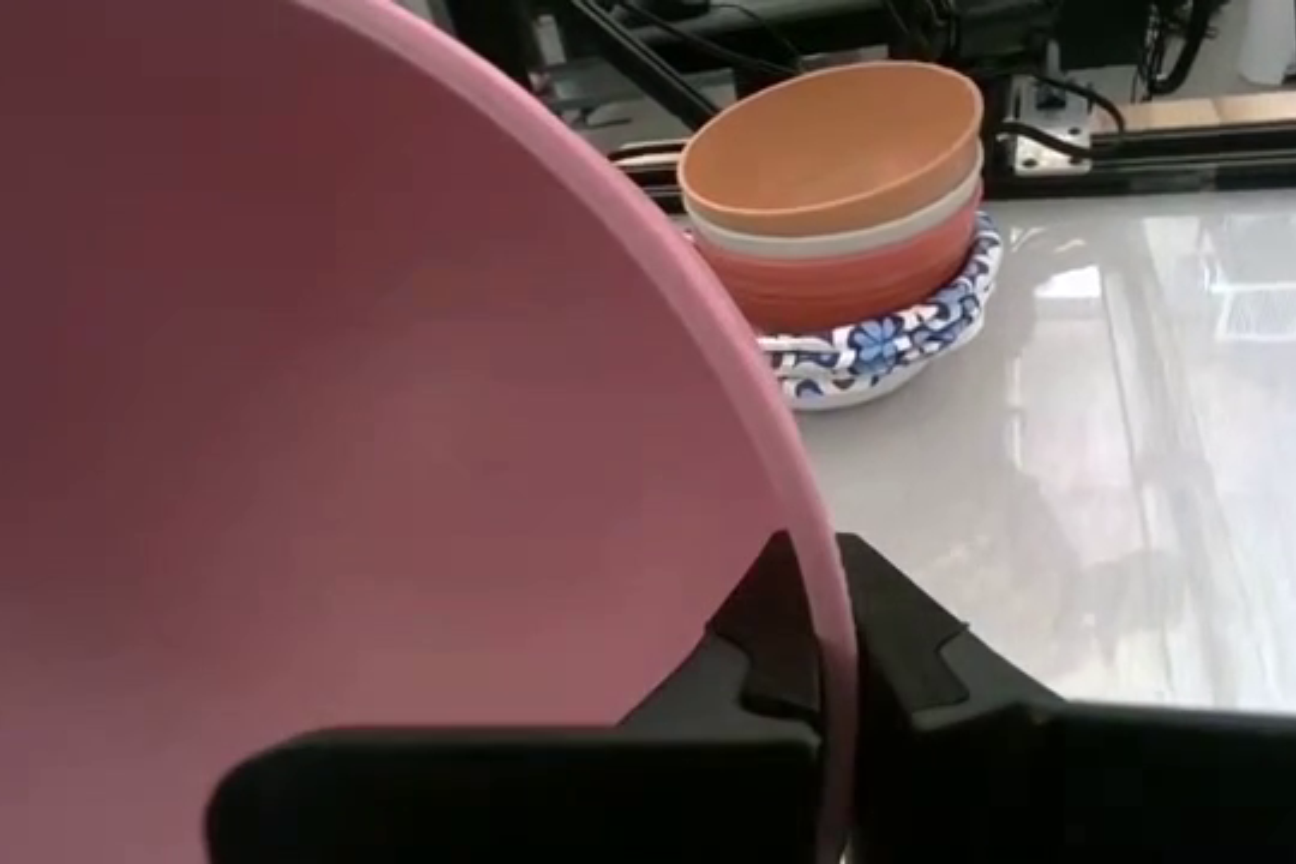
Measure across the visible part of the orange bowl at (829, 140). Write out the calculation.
Physical span ≈ 14.9 cm
Edges: (683, 189), (981, 114)
Apparent span = sqrt((981 - 683)^2 + (189 - 114)^2) = 307 px
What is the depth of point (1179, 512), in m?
0.347
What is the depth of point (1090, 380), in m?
0.412
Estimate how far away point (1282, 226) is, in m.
0.470
